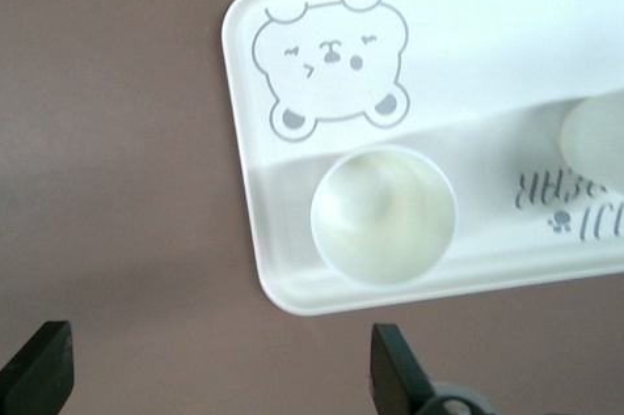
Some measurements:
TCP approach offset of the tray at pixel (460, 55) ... 181 mm
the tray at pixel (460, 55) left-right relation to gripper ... right
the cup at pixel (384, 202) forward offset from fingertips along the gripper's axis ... 183 mm
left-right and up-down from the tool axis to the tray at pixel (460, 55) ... right: 147 mm; up: 115 mm
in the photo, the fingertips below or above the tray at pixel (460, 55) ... below
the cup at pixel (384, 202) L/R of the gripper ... right
